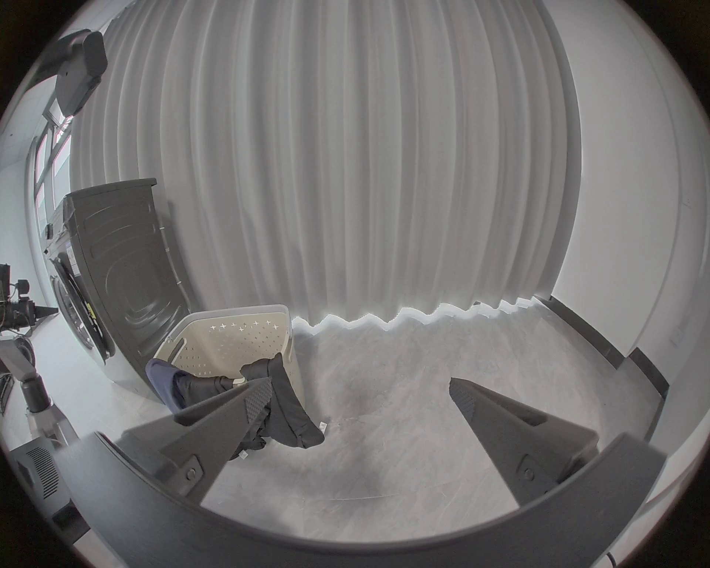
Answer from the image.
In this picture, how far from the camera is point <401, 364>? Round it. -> Close to 77 cm.
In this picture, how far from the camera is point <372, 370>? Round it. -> Close to 75 cm.
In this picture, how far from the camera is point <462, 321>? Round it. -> Close to 100 cm.
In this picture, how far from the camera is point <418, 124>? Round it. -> Close to 63 cm.
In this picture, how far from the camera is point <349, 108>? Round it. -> Close to 56 cm.
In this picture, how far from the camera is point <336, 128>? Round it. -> Close to 61 cm.
